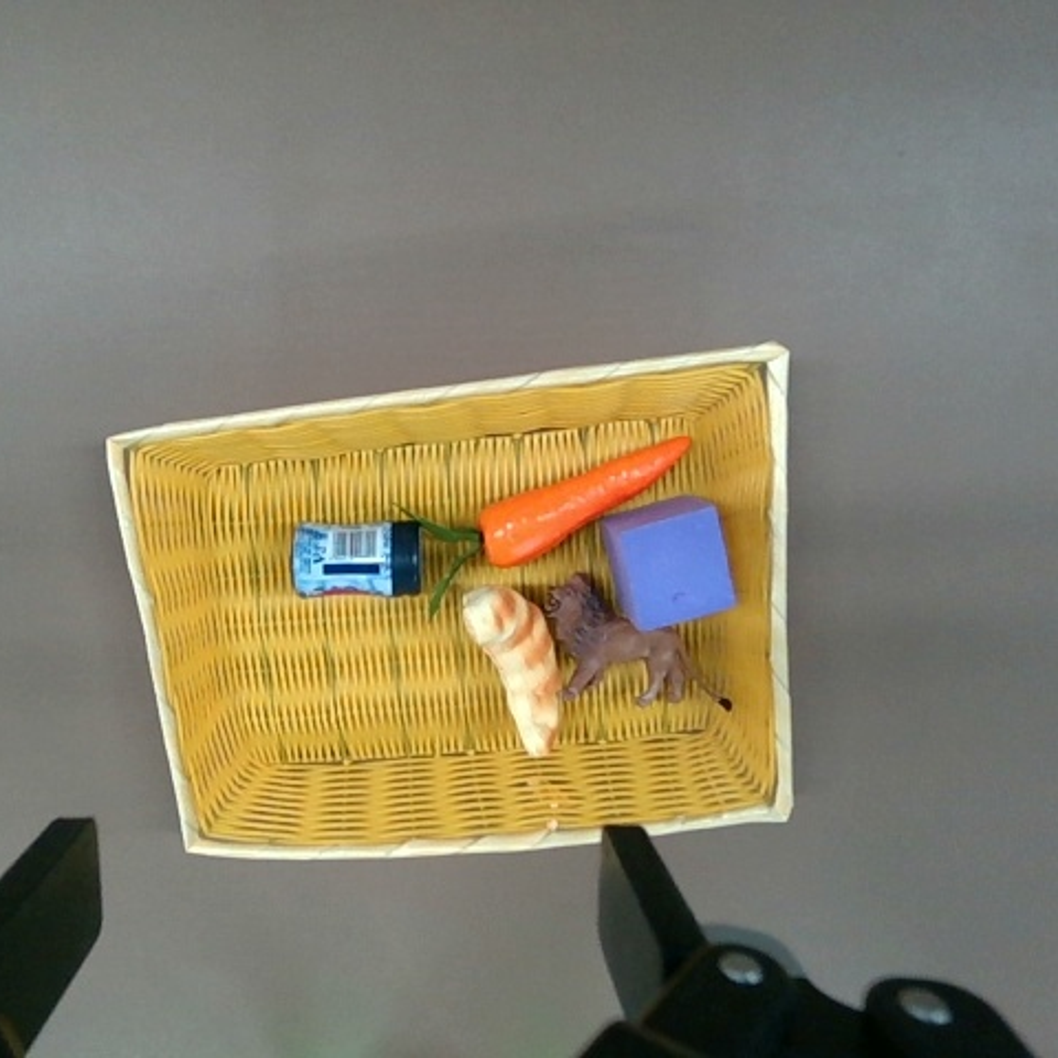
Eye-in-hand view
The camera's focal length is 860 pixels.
the yellow basket at [338, 726] how wide
Measure in inches. Tell me briefly.
Answer:
The yellow basket at [338, 726]: about 15.0 in.
What's the z-distance of the yellow basket at [338, 726] from the camera (inches)? Tell me briefly.
Answer:
23.3 in or so.
please estimate depth for the toy carrot at [521, 527]
Measure in inches. Tell me briefly.
Answer:
Depth: 20.6 in.
